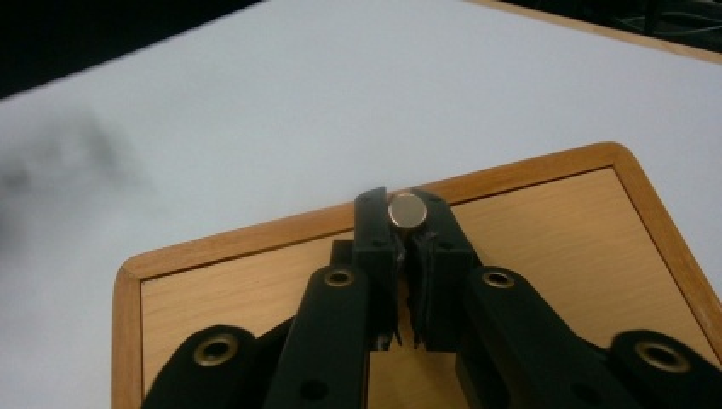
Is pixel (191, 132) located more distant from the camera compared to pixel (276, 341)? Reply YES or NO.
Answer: YES
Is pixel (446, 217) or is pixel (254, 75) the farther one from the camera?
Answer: Pixel (254, 75)
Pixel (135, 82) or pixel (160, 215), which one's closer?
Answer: Pixel (160, 215)
